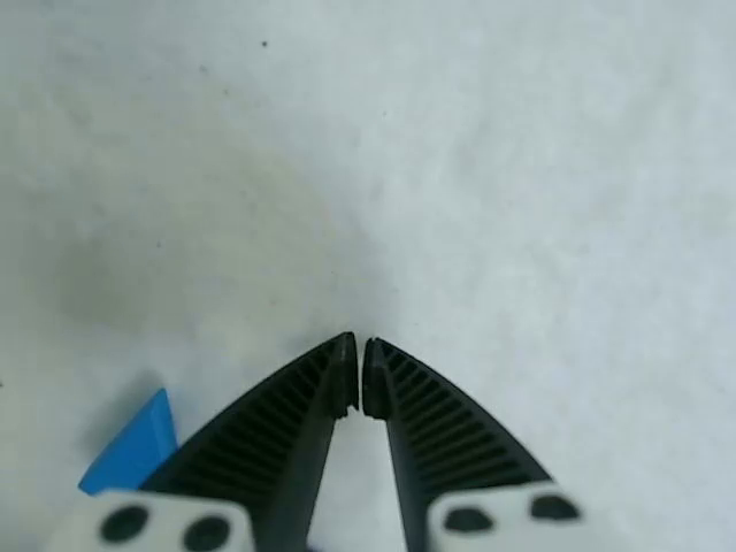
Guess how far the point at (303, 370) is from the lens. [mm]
108 millimetres

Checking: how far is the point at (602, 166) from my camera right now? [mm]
104 millimetres

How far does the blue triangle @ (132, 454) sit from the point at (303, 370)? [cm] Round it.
5 centimetres

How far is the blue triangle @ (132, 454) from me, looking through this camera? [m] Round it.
0.13 metres

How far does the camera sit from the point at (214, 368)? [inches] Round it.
5 inches

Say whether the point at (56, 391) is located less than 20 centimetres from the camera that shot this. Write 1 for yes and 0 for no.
1

